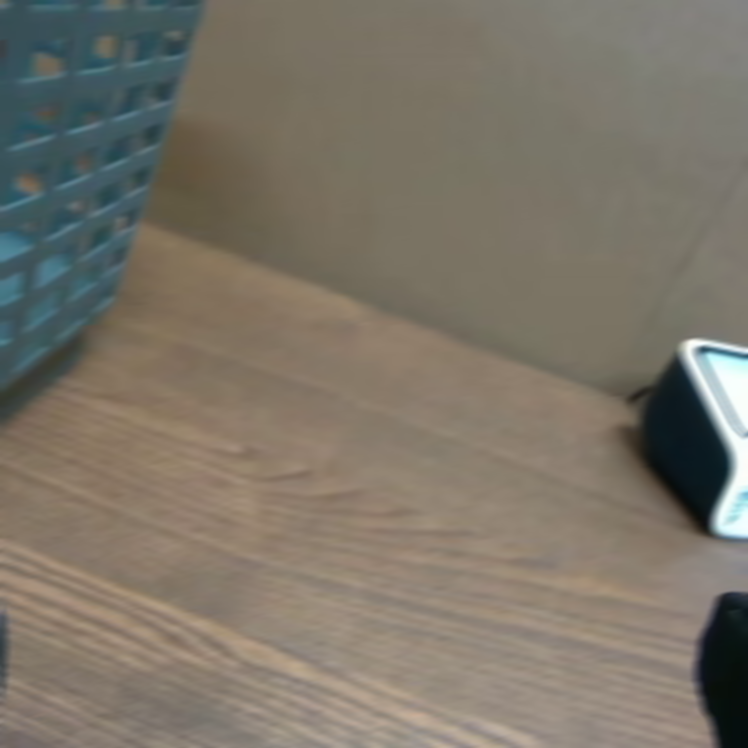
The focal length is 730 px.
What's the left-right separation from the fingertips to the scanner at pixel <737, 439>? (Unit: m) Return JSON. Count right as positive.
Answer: {"right_m": 0.253}
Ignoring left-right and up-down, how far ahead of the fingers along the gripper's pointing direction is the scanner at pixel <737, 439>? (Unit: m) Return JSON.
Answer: {"value_m": 0.321}
